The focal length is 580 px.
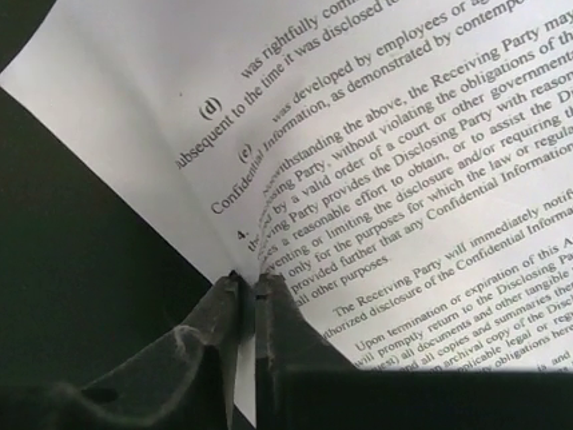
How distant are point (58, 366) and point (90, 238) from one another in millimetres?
42

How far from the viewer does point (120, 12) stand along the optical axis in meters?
0.125

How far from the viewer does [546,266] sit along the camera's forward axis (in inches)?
5.98

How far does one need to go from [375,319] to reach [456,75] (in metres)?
0.067

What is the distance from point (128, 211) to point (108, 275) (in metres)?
0.020

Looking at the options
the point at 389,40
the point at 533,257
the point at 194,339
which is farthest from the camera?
the point at 533,257

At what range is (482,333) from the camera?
16.0 centimetres

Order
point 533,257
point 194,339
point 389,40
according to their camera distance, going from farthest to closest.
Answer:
1. point 533,257
2. point 389,40
3. point 194,339

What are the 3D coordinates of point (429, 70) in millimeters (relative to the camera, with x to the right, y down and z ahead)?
(32, -33, 131)

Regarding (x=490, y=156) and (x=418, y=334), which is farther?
(x=418, y=334)

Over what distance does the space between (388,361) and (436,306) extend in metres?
0.021

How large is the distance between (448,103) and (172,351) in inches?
3.33

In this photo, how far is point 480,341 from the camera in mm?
161

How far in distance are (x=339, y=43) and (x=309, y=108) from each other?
0.016 meters

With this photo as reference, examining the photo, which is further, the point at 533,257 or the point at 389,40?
the point at 533,257

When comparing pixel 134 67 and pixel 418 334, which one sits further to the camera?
pixel 418 334

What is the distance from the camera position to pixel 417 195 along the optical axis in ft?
0.472

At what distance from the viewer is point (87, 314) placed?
0.509ft

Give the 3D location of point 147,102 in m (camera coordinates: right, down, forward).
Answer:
(-0.032, -0.026, 0.133)

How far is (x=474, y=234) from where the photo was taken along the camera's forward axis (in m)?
0.148

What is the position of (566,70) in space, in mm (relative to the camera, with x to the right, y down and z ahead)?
(63, -33, 131)

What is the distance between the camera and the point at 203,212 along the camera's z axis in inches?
5.67

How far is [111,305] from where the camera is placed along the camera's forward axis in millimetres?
154
